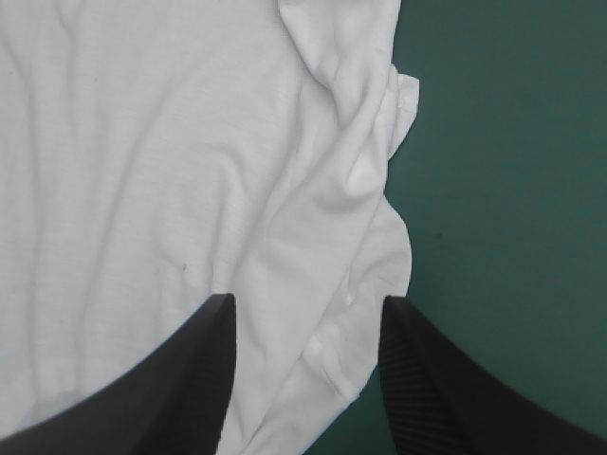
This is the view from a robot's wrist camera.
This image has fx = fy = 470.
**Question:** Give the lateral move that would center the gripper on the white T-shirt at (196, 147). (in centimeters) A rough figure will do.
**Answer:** 8 centimeters left.

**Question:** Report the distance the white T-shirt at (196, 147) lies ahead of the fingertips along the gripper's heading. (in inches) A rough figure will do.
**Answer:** 9 inches.

